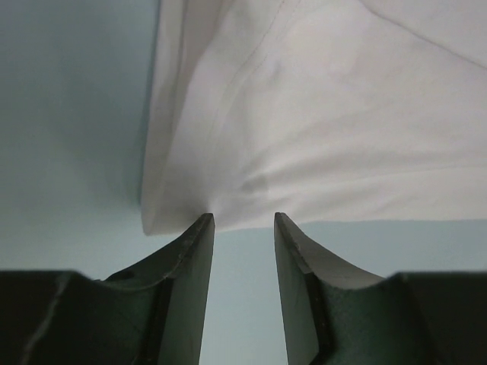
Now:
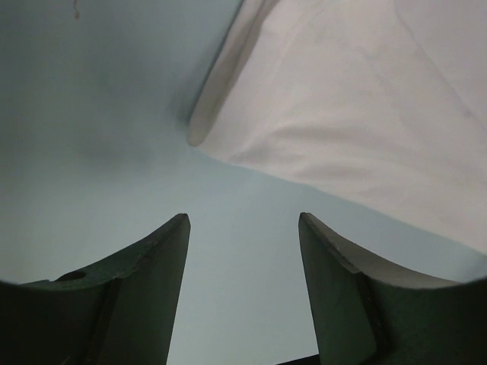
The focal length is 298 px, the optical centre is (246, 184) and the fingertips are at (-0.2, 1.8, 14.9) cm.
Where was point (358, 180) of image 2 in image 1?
[368, 200]
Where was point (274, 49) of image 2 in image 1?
[209, 109]
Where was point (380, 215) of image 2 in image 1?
[407, 223]
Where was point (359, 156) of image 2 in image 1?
[362, 177]
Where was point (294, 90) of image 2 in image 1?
[253, 140]
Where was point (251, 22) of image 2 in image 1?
[171, 87]
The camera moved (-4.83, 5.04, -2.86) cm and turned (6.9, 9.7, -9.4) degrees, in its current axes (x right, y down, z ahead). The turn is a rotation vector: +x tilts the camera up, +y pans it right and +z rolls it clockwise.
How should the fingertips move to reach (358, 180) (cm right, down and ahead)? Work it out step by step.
In image 1: (368, 200)
Lens distortion: small
Without the rotation = (368, 200) rotated by (-6.9, -9.7, 9.4) degrees = (307, 250)
Disparity in y = 250 - 180 = 70 px
Pixels from centre = 250 - 184 = 66 px
Depth = (focal length * move down - pixels from centre * move ahead) / disparity = (298 * 5.04 - 66 * (-2.86)) / 70 = (1501.92 - (-188.76)) / 70 = 1690.68 / 70 = 24.2 cm
Right of the camera: about 9.2 cm
Down from the camera: about -0.4 cm
From the fingertips = (right, down, depth) - fingertips = (9.2, -0.4, 24.2) - (-0.2, 1.8, 14.9) = (9.4, -2.2, 9.3) cm
Is that point where the fingertips would close? no
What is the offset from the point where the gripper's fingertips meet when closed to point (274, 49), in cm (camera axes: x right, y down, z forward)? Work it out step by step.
In image 1: (209, 109)
Lens distortion: small
Without the rotation = (209, 109) rotated by (-6.9, -9.7, 9.4) degrees = (168, 135)
Disparity in x = 168 - 274 = -106 px
Pixels from centre = 168 - 246 = -78 px
Depth = (focal length * move right - pixels from centre * move ahead) / disparity = (298 * (-4.83) - (-78) * (-2.86)) / (-106) = (-1439.34 - 223.08) / (-106) = -1662.42 / (-106) = 15.7 cm
Right of the camera = (x - centre x) * depth / focal length = (274 - 246) * 15.7 / 298 = 1.5 cm
Down from the camera = (y - centre y) * depth / focal length = (49 - 184) * 15.7 / 298 = -7.1 cm
From the fingertips = (right, down, depth) - fingertips = (1.5, -7.1, 15.7) - (-0.2, 1.8, 14.9) = (1.7, -8.9, 0.8) cm
Is that point where the fingertips would close? no
